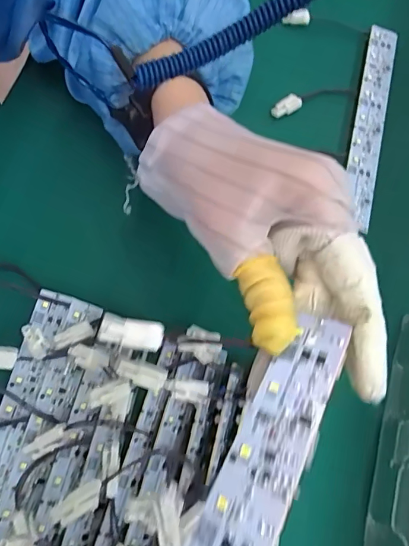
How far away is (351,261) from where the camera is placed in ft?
0.551

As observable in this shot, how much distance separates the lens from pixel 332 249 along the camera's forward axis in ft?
0.555

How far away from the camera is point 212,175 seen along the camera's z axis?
183mm

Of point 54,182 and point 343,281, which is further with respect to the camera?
point 54,182

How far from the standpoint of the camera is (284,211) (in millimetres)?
179

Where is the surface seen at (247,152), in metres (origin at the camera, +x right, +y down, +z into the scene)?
(0.019, -0.053, 0.180)

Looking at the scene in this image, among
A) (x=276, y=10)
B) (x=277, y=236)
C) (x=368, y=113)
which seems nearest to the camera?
(x=276, y=10)

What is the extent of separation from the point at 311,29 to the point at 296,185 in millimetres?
278

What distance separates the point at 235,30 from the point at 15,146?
237 millimetres

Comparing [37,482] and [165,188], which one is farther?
[37,482]

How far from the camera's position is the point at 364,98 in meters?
0.351

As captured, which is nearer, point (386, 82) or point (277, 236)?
point (277, 236)

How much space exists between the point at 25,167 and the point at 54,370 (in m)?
0.159

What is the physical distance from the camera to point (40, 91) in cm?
31.5

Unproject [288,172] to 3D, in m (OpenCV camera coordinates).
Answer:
(0.034, -0.042, 0.172)

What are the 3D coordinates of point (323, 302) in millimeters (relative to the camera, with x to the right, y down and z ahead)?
(48, 9, 184)

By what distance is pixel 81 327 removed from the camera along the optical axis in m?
0.284

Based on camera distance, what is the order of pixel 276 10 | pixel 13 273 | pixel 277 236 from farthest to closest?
pixel 13 273 → pixel 277 236 → pixel 276 10

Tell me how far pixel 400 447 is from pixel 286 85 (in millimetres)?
307

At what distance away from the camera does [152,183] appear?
0.675ft

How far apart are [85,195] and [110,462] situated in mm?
187

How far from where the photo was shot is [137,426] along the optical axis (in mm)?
278

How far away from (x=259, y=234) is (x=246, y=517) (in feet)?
0.312
